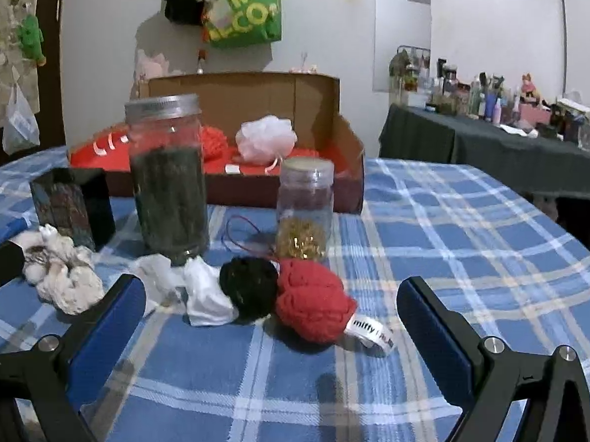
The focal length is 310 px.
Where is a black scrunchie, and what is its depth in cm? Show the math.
Position in the image: (248, 280)
Edges: (221, 289), (277, 289)
Size in the image = 277 − 221 = 56 px
True size ≈ 3.4 cm
Depth = focal length × true size ÷ size in the image = 310 × 3.4 ÷ 56 = 18.8 cm
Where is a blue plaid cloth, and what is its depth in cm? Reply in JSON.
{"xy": [234, 419], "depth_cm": 11.2}
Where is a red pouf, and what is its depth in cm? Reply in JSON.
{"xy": [314, 305], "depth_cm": 15.5}
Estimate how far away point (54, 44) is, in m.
1.33
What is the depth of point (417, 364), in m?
0.14
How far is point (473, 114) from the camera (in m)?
1.17
